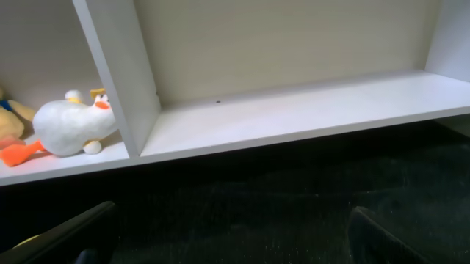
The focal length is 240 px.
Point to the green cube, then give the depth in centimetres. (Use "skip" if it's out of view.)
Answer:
skip
How far does the arm still need to advance before the fingertips are even with the white duck? Measure in centimetres. (Use "skip" if it's out of view.)
Answer:
20.2 centimeters
